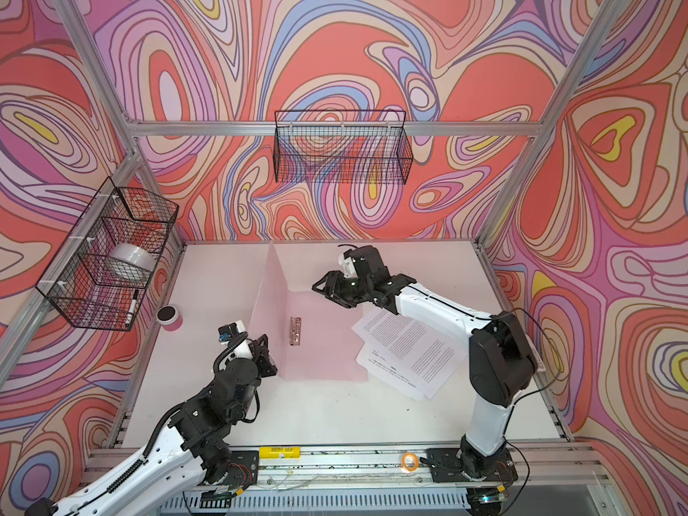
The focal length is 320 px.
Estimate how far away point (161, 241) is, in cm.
81.4
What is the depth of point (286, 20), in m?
0.760
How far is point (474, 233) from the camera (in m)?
1.271
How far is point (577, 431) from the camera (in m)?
0.829
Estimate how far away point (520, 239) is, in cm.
105.3
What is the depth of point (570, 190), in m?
0.840
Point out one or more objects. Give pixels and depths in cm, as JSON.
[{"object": "white tape roll in basket", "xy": [135, 256], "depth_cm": 73.9}, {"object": "pink cup with black lid", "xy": [167, 316], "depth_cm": 95.0}, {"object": "orange tape ring", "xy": [410, 461], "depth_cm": 75.8}]
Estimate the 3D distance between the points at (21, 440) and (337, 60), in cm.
108.5
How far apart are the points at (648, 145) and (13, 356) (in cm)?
127.8
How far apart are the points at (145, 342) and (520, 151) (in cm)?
134.3
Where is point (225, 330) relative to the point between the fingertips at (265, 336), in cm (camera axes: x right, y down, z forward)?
-6.1, -3.8, -12.5
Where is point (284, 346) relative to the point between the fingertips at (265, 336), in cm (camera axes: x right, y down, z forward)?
2.8, 6.7, 18.8
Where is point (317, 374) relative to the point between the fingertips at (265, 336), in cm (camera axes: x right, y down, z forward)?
12.8, 13.2, 12.3
